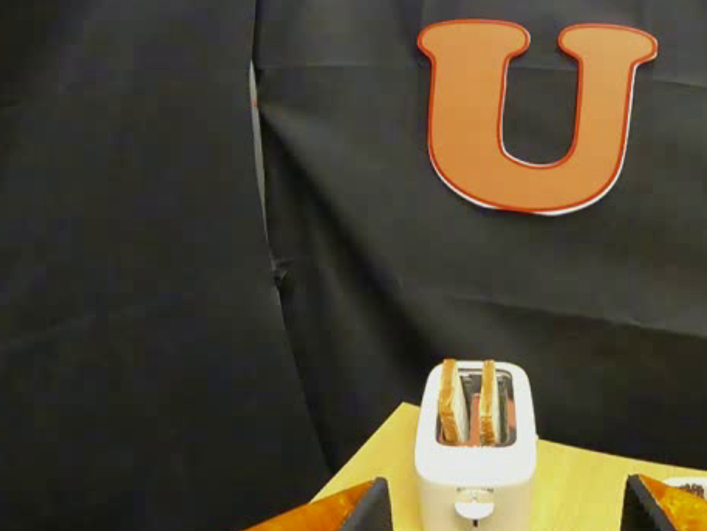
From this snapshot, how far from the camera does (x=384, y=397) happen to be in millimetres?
876

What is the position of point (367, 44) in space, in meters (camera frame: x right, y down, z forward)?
(-0.004, -0.375, 0.685)

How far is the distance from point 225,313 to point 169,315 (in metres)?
0.10

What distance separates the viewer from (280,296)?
0.89 m

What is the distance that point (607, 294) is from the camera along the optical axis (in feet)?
2.01

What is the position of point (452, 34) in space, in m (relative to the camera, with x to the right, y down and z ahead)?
(0.113, -0.371, 0.623)

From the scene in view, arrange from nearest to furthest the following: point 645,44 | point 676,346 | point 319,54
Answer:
point 645,44 → point 676,346 → point 319,54

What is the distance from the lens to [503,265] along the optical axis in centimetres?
67.9

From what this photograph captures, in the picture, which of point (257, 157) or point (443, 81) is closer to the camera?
point (443, 81)

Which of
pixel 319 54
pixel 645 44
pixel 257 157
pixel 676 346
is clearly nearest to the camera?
pixel 645 44

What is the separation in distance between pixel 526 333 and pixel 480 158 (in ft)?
0.98

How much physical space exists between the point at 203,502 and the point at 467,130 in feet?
2.83

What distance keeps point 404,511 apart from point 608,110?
0.63 m

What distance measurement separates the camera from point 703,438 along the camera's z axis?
58.5 centimetres

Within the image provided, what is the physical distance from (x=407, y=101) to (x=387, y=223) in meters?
0.21

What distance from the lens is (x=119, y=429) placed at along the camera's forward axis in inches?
28.14

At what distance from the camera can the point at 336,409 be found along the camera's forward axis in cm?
93.7

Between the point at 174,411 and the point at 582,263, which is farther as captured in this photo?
the point at 174,411

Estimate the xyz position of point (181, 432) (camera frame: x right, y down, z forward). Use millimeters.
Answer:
(-322, 311, 787)

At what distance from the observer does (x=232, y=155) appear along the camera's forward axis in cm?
76.3

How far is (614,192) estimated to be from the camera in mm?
574

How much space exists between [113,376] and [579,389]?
73.2 cm
